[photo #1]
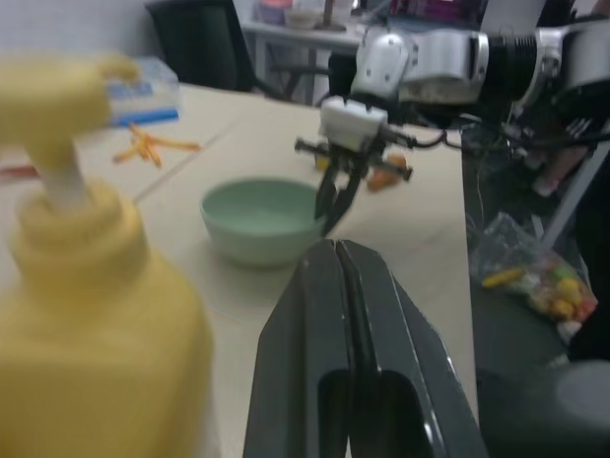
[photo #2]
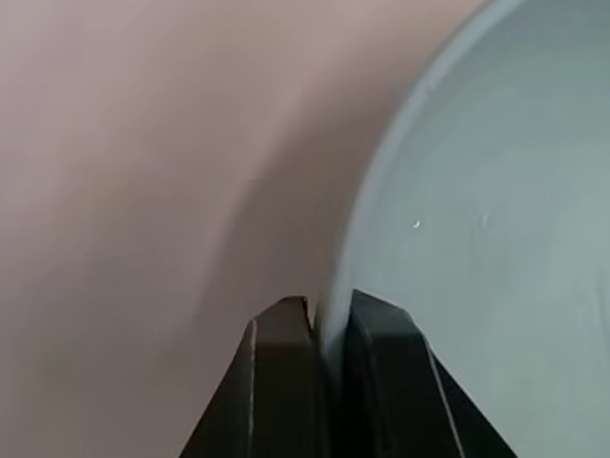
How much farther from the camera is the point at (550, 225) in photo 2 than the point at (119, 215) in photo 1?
2.2 cm.

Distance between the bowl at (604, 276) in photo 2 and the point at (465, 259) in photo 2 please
3.2 cm.

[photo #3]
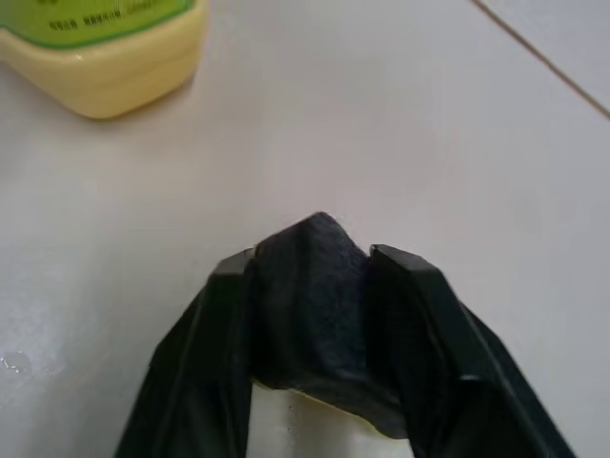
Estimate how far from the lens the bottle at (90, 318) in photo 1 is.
9.7 cm.

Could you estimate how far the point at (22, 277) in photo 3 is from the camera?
10.0 cm.

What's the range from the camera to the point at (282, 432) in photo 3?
9.3 cm.

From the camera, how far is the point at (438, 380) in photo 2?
7.1 cm.

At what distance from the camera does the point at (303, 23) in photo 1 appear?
122.9 cm.

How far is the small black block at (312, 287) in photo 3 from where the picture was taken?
7.6 cm.

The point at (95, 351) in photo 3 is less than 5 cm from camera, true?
Nope.

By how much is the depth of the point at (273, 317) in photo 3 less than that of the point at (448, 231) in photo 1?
38.2 cm.

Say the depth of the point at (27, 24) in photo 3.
9.2 cm.

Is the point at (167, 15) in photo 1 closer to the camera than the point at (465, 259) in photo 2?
Nope.

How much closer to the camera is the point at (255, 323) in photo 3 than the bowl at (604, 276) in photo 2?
5.6 cm.

